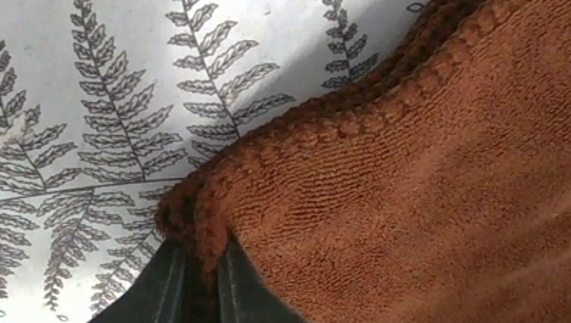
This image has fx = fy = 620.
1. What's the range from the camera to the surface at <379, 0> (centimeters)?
13.6cm
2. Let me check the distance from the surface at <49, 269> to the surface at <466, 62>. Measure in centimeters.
10.4cm
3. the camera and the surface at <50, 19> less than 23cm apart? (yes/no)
yes
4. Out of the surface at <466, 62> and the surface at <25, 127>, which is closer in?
the surface at <25, 127>
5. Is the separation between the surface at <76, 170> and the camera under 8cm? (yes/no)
no
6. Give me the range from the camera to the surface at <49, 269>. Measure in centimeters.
13.5cm
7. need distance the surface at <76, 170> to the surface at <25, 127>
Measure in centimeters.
1.5cm
